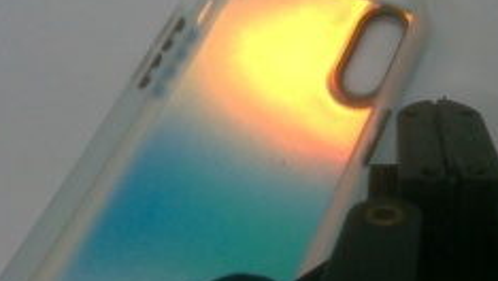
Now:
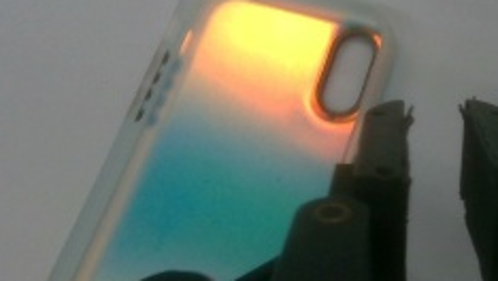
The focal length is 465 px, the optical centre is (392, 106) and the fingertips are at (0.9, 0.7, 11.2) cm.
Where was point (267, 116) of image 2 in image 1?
[280, 96]
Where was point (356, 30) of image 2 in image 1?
[386, 9]
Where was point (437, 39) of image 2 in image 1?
[473, 18]
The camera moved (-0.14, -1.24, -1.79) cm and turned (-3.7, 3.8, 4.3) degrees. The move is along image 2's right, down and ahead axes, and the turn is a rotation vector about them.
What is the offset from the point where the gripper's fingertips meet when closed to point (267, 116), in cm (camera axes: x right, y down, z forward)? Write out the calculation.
Same point in image 1: (280, 96)
Lens distortion: small
Corrected for the turn = (280, 96) rotated by (3.7, -3.8, -4.3) degrees = (245, 75)
Shift in y = 75 - 116 = -41 px
Pixels from centre = 75 - 106 = -31 px
Depth = (focal length * move down - pixels from centre * move ahead) / shift = (465 * (-1.24) - (-31) * (-1.79)) / (-41) = (-576.6 - 55.49) / (-41) = -632.09 / (-41) = 15.4 cm
Right of the camera = (x - centre x) * depth / focal length = (267 - 392) * 15.4 / 465 = -4.1 cm
Down from the camera = (y - centre y) * depth / focal length = (116 - 106) * 15.4 / 465 = 0.3 cm
From the fingertips = (right, down, depth) - fingertips = (-4.1, 0.3, 15.4) - (0.9, 0.7, 11.2) = (-5.0, -0.4, 4.2) cm
Between the fingers? no
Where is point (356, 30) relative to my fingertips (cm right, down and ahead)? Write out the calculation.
Same point in image 1: (386, 9)
Lens distortion: small
Corrected for the turn = (386, 9) rotated by (3.7, -3.8, -4.3) degrees = (346, -21)
Shift in y = -21 - 30 = -51 px
Pixels from centre = -21 - 106 = -127 px
Depth = (focal length * move down - pixels from centre * move ahead) / shift = (465 * (-1.24) - (-127) * (-1.79)) / (-51) = (-576.6 - 227.33) / (-51) = -803.93 / (-51) = 15.8 cm
Right of the camera = (x - centre x) * depth / focal length = (356 - 392) * 15.8 / 465 = -1.2 cm
Down from the camera = (y - centre y) * depth / focal length = (30 - 106) * 15.8 / 465 = -2.6 cm
From the fingertips = (right, down, depth) - fingertips = (-1.2, -2.6, 15.8) - (0.9, 0.7, 11.2) = (-2.1, -3.3, 4.6) cm
Between the fingers? no
